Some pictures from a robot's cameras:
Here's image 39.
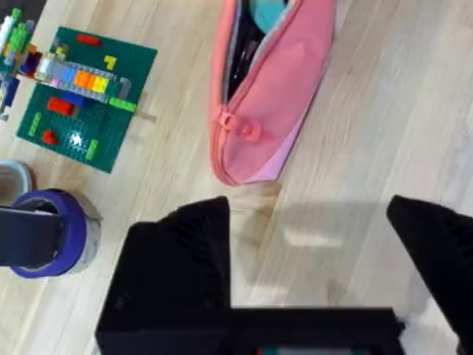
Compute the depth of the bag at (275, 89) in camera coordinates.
31.3 centimetres
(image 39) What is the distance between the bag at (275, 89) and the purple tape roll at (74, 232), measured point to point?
25.6 centimetres
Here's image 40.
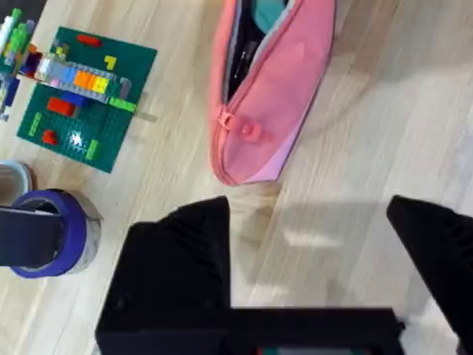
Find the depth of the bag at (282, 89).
31.8 centimetres
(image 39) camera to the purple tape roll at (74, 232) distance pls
37.9 centimetres
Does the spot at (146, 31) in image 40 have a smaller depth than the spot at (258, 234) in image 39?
No
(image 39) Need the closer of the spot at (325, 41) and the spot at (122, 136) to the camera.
The spot at (325, 41)
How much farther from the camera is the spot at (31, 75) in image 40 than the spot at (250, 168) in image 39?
5.7 centimetres
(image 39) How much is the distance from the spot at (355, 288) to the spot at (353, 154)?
12.8 centimetres
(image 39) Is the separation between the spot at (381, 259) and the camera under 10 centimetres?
No
